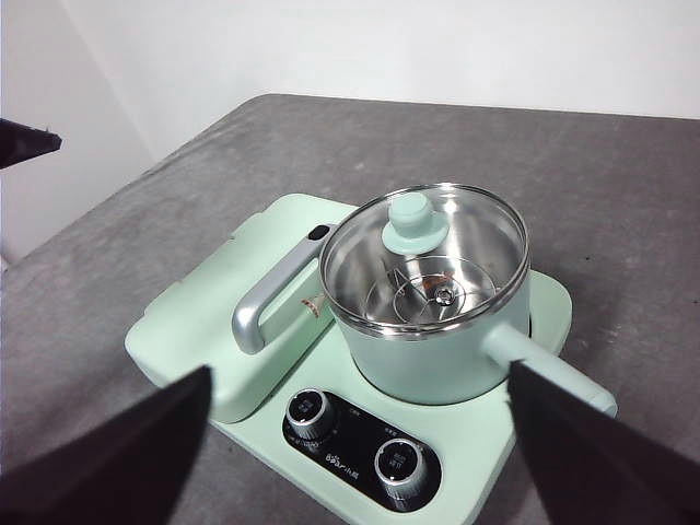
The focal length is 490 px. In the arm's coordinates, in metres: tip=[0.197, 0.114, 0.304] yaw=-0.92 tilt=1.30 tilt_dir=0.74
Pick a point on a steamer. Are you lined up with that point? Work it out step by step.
Steamer: pixel (438, 350)
Going straight down, the gripper lands: below the image
Error right in the image ≈ 0.009 m
Error up in the image ≈ 0.142 m
Image right, in the arm's axes = (cos(yaw), sin(yaw)) = (cos(-0.92), sin(-0.92)) = (0.606, -0.796)
Image up, in the arm's axes = (-sin(yaw), cos(yaw)) = (0.796, 0.606)
Move = error right × image right + error up × image up = 0.009 × (0.606, -0.796) + 0.142 × (0.796, 0.606) = (0.118, 0.079) m
New position = tip + move = (0.197, 0.114) + (0.118, 0.079) = (0.315, 0.193) m
Distance to move = √(0.118² + 0.079²) = 0.142 m
Lined up (within 0.02 m)? 0.142 ≥ 0.02, so no
